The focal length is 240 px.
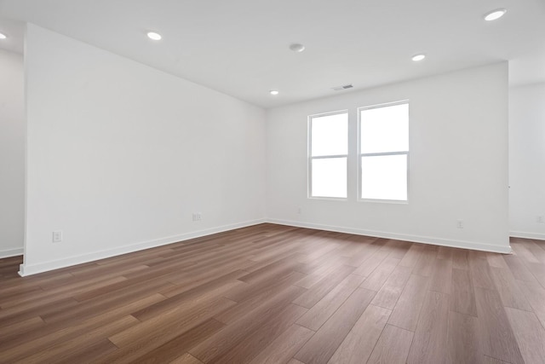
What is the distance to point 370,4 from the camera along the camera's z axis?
7.28 ft

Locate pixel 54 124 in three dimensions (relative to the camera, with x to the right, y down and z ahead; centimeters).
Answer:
(-247, -66, 268)

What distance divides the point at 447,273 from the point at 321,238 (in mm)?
1889

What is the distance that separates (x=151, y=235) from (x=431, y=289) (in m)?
3.57

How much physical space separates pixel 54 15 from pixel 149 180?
6.72 feet

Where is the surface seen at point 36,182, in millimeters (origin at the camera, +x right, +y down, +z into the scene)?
(-2547, 0, 2547)

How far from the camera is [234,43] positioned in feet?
9.54

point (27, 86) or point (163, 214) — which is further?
point (163, 214)

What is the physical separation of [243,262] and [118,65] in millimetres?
3113

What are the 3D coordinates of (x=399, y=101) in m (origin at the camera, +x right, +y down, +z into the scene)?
(2.20, -1.39, 4.09)

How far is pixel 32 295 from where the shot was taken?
2.06 meters

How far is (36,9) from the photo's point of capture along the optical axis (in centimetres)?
231

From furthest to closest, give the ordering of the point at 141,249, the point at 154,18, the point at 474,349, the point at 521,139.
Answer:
1. the point at 521,139
2. the point at 141,249
3. the point at 154,18
4. the point at 474,349

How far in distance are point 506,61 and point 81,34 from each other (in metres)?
5.47

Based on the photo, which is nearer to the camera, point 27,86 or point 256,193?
point 27,86

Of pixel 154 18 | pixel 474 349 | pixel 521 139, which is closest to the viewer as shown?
pixel 474 349

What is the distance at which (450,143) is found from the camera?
143 inches

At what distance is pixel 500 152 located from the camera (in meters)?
3.30

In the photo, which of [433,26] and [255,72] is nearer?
[433,26]

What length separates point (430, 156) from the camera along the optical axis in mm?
3805

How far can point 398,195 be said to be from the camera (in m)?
4.14

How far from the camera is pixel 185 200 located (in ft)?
13.1

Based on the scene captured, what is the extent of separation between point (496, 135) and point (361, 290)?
309cm
